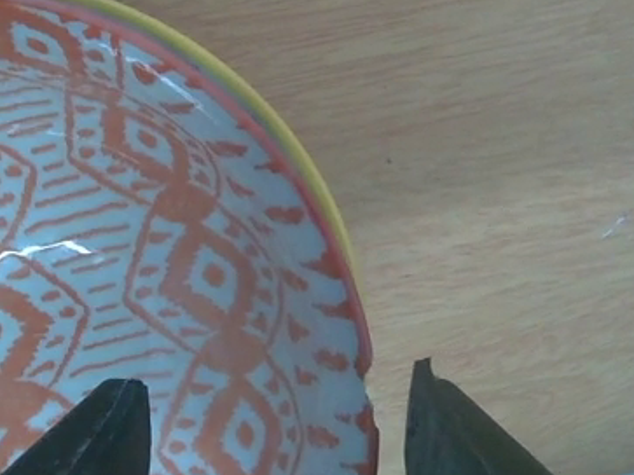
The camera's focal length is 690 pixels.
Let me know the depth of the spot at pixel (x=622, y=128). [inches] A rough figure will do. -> Roughly 9 inches.
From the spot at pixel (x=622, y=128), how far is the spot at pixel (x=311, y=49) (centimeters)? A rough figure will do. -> Approximately 10 centimeters.
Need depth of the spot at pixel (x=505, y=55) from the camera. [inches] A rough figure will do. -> Close to 8 inches.
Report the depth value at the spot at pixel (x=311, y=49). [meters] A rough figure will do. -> Somewhere near 0.20 meters.
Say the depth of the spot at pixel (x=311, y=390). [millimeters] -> Around 107 millimeters.
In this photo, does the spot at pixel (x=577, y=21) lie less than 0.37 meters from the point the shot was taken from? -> Yes
